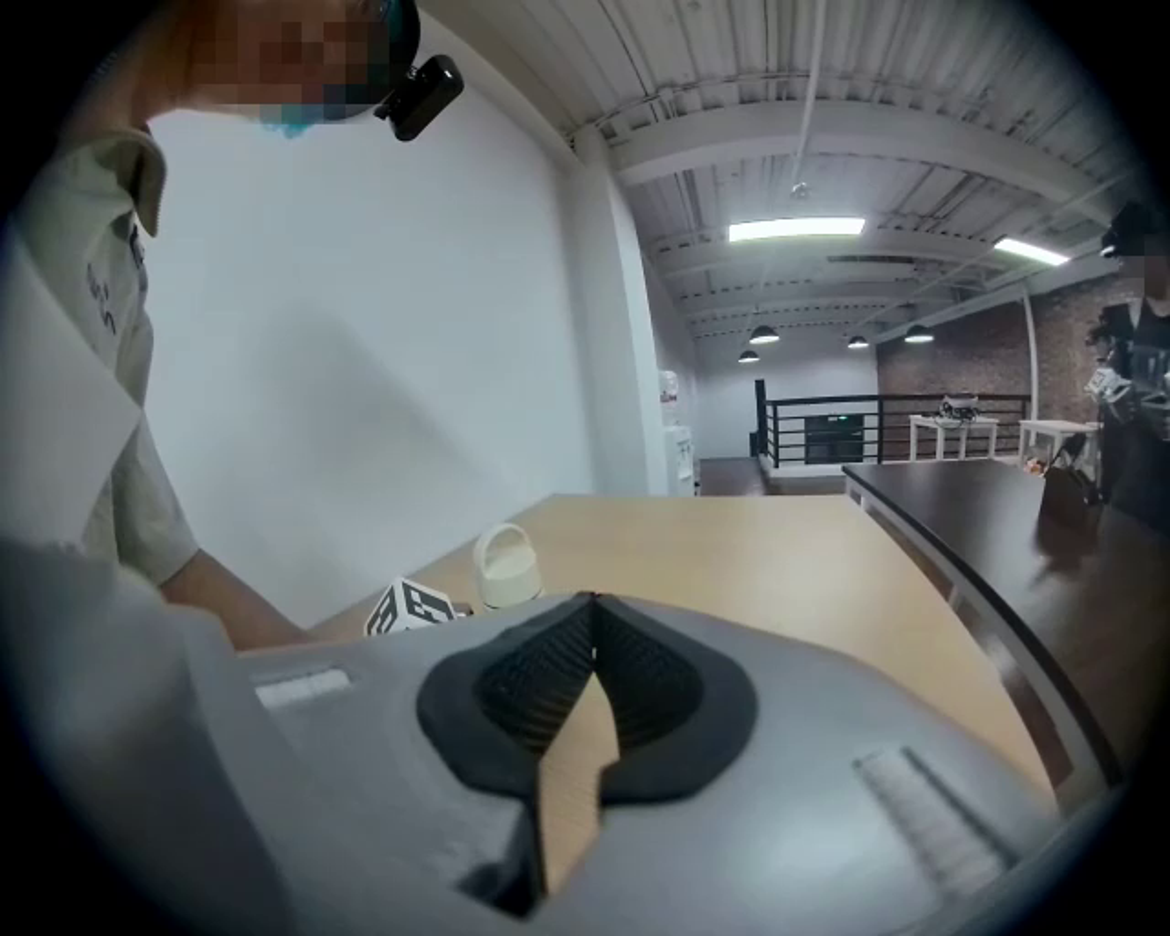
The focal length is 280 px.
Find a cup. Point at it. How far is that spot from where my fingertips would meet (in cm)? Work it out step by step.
Where the fingertips would meet: at (574, 588), depth ≈ 10.7 cm
Cup: at (505, 567), depth ≈ 23.8 cm
Ahead = object depth - fingertip depth = 23.8 - 10.7 = 13.1 cm
Right of the fingertips ≈ -7.2 cm
Down from the fingertips ≈ 4.8 cm
Distance = sqrt(ahead^2 + right^2 + down^2) = sqrt(13.1^2 + (-7.2)^2 + 4.8^2) = 15.7 cm
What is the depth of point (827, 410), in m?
4.801
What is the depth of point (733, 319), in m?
4.484
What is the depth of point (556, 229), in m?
1.131
